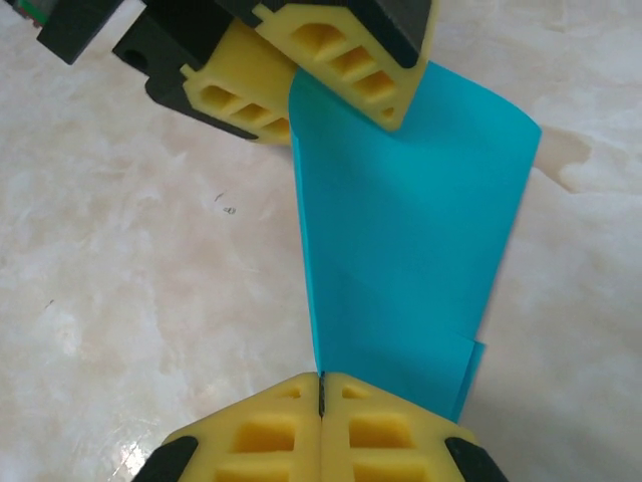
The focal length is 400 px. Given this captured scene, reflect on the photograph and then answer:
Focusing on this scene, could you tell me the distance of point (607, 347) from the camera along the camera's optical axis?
12.0cm

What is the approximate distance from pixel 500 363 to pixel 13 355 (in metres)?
0.178

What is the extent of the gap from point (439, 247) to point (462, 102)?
2.43 inches

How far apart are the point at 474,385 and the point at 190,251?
4.58 inches

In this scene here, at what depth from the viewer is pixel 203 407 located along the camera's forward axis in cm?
13.1

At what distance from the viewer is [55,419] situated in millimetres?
137

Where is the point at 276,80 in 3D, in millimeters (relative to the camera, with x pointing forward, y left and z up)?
(115, 13, 48)

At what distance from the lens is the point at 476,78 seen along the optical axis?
182mm

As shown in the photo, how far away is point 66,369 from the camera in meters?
0.145

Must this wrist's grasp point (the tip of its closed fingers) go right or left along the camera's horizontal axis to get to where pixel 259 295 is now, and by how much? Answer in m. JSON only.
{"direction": "left", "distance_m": 0.024}

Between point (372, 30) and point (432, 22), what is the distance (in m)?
0.026

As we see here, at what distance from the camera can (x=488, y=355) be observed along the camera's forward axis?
0.407ft

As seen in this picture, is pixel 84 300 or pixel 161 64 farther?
pixel 84 300

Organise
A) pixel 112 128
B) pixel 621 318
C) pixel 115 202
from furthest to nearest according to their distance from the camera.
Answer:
pixel 112 128
pixel 115 202
pixel 621 318

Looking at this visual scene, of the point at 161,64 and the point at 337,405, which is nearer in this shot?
the point at 337,405

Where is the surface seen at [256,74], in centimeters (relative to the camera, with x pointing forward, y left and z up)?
(11.0, 1.8, 4.7)

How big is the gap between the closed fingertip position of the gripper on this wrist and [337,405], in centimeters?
2.1

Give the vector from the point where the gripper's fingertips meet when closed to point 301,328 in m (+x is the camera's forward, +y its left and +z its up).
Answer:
(0.045, 0.008, 0.006)

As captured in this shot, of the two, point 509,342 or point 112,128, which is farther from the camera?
point 112,128

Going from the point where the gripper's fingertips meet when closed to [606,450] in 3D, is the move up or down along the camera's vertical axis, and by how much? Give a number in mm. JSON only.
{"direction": "down", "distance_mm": 21}

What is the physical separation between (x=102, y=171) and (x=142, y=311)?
0.085 m

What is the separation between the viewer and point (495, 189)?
146 millimetres

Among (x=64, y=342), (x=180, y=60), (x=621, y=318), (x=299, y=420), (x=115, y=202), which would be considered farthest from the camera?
(x=115, y=202)

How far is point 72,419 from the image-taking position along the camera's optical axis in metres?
0.136

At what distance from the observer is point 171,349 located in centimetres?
14.2

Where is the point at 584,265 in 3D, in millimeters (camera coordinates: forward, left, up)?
(133, -89, -7)

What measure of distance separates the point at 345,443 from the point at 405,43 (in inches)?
3.23
